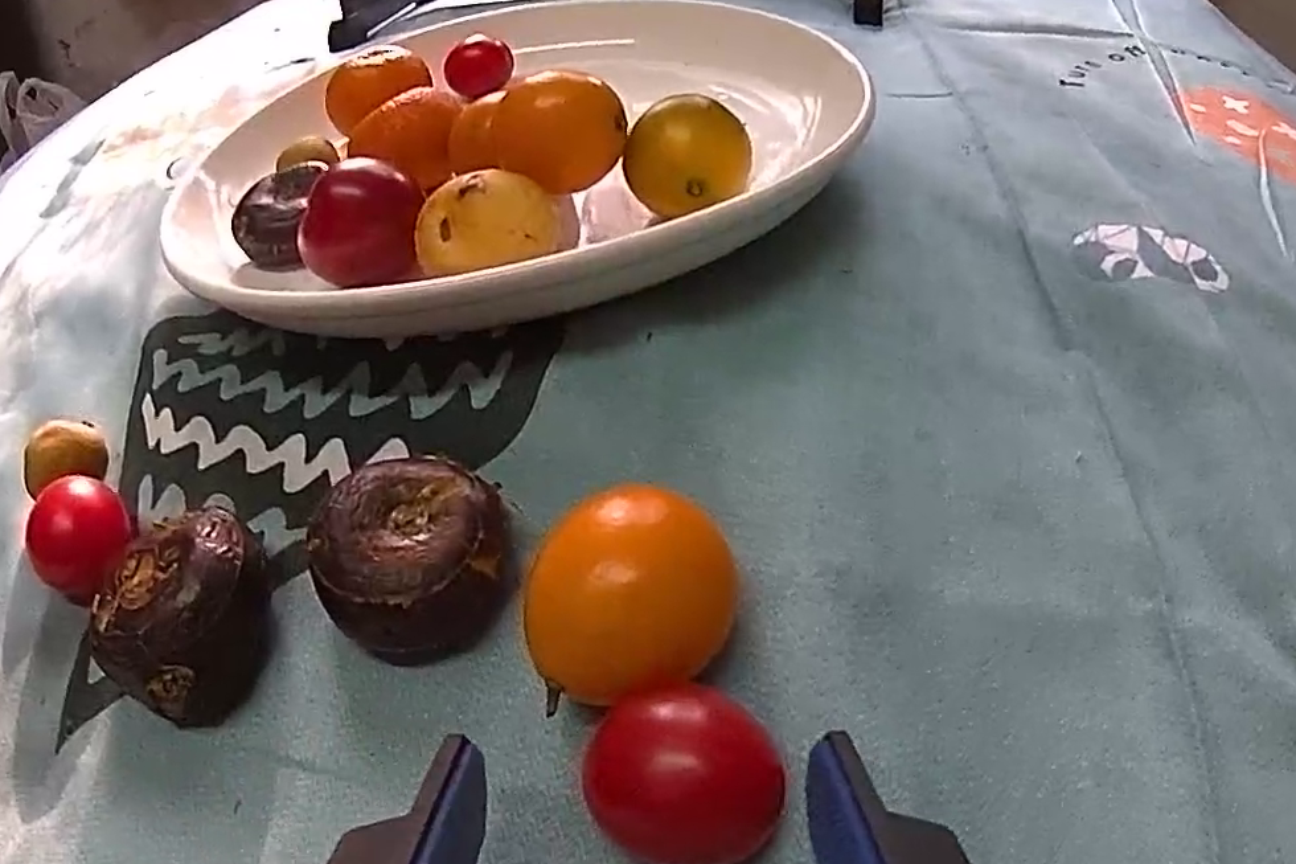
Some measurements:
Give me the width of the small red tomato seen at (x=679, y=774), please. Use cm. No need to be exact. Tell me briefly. To fit around the small red tomato seen at (x=679, y=774), the fingers should spread 3 cm.
